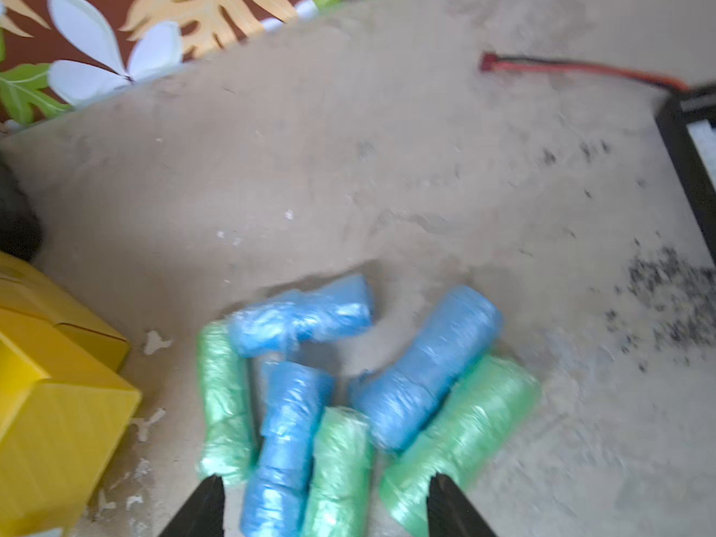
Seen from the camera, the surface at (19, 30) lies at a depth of 42.4 centimetres.
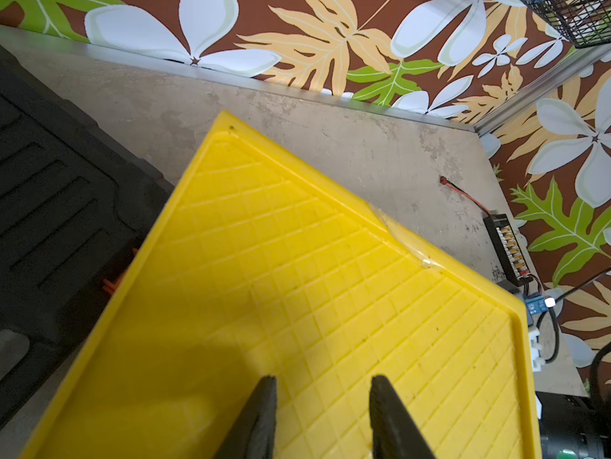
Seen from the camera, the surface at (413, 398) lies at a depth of 12.2 centimetres.
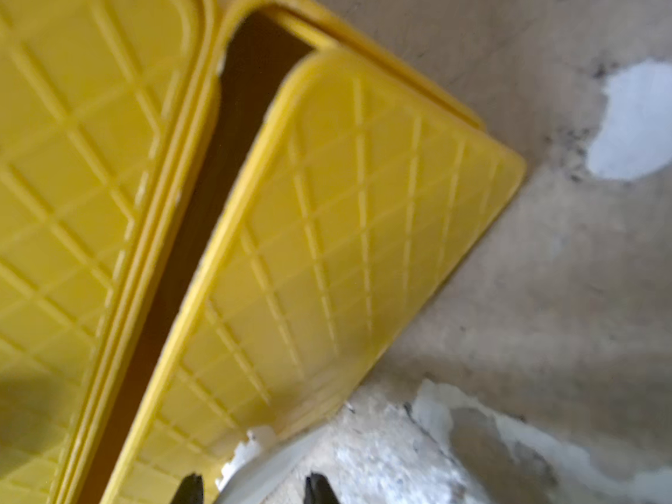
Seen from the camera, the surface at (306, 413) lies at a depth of 11.6 centimetres.
